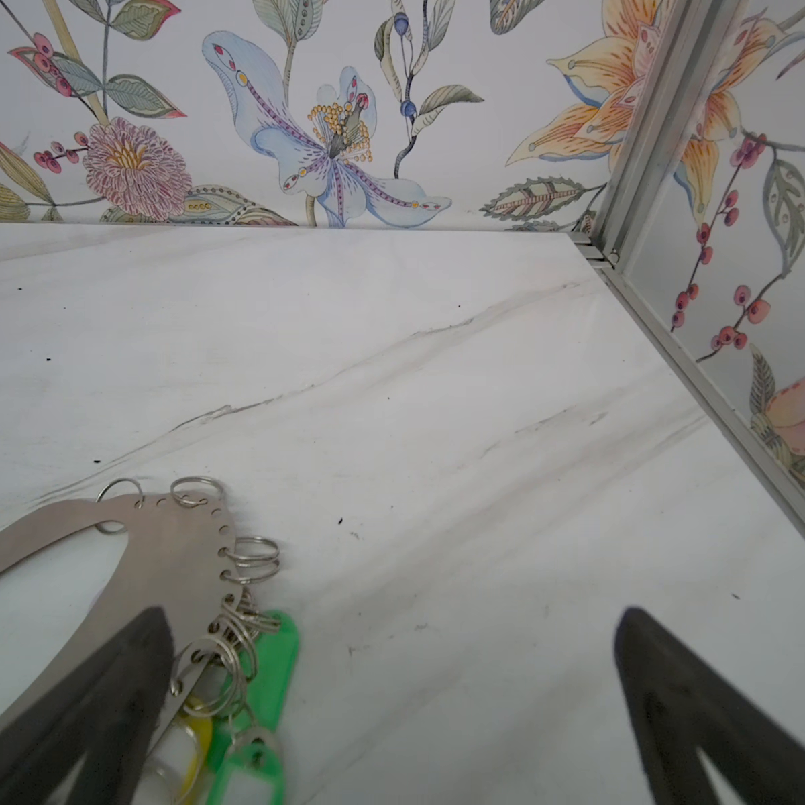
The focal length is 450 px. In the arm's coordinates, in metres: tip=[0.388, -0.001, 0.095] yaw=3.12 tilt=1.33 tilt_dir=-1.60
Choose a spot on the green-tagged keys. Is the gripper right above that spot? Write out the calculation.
Green-tagged keys: at (274, 655)
Spot straight below the gripper: (369, 752)
Error right in the image ≈ -0.036 m
Error up in the image ≈ 0.025 m
Image right, in the arm's axes = (cos(yaw), sin(yaw)) = (cos(3.12), sin(3.12)) = (-1.000, 0.022)
Image up, in the arm's axes = (-sin(yaw), cos(yaw)) = (-0.022, -1.000)
Move = error right × image right + error up × image up = -0.036 × (-1.000, 0.022) + 0.025 × (-0.022, -1.000) = (0.035, -0.026) m
Goal = tip + move = (0.388, -0.001) + (0.035, -0.026) = (0.423, -0.027) m
Distance to move = √(0.035² + (-0.026)²) = 0.044 m
Lined up (within 0.02 m)? 0.044 ≥ 0.02, so no
